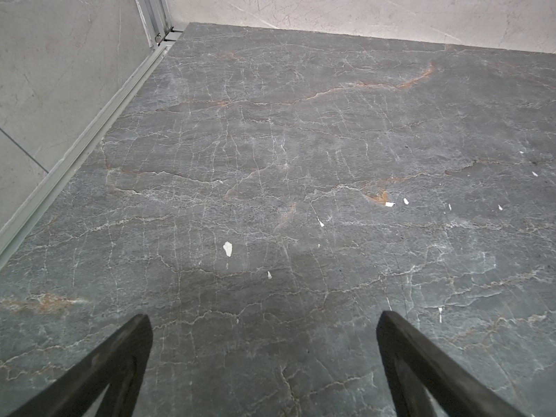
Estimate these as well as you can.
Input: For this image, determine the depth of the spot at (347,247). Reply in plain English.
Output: Somewhere near 170 mm.
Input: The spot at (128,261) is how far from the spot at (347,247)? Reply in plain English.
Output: It's about 153 mm.
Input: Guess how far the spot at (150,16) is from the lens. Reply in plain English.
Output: I'd say 348 mm.
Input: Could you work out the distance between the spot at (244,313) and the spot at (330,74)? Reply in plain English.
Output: ~267 mm
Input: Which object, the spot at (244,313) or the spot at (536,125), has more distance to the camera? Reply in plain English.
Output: The spot at (536,125), by depth.
